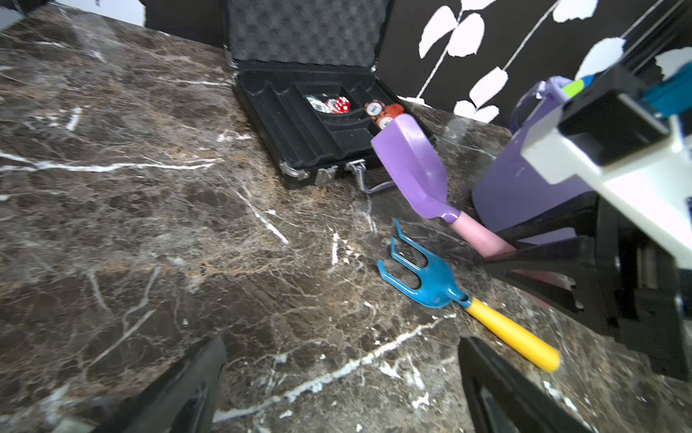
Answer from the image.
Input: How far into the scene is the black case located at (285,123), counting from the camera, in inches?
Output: 13.3 inches
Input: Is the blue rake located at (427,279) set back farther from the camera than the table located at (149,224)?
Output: yes
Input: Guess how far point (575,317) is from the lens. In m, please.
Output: 0.166 metres
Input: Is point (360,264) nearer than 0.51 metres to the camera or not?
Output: yes
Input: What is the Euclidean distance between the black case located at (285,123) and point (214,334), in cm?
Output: 25.2 centimetres
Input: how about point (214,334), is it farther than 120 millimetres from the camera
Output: yes
